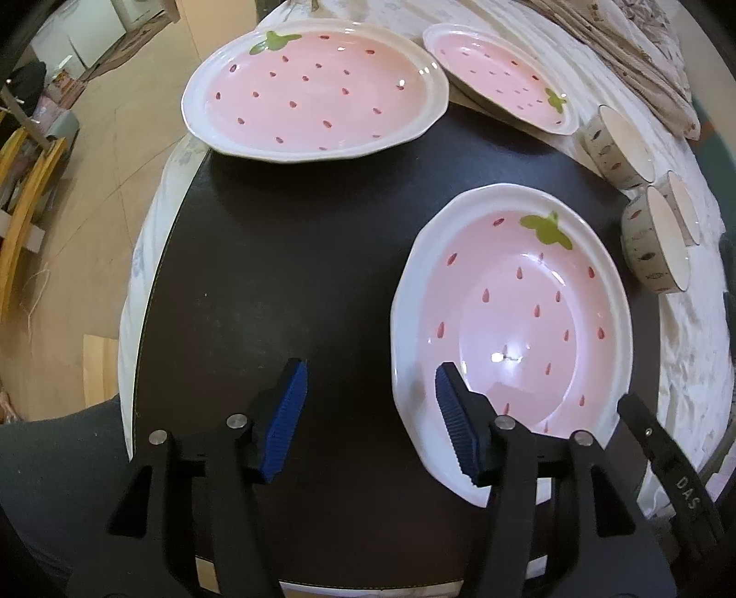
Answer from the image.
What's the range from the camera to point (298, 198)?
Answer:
16.3 centimetres
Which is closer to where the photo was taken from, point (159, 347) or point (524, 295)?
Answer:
point (159, 347)
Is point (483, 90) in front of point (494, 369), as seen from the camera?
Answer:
no
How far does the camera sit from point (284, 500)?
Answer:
12.7 centimetres
